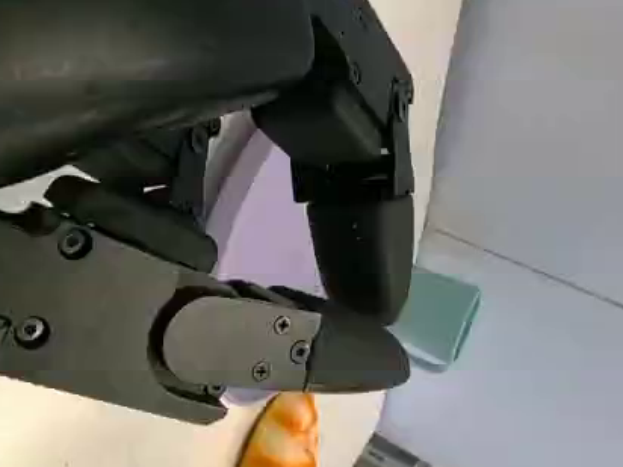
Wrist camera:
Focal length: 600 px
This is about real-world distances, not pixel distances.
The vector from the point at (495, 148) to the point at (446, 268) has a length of 0.15m.
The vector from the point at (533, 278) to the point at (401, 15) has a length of 0.31m.
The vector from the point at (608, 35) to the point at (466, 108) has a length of 0.14m.
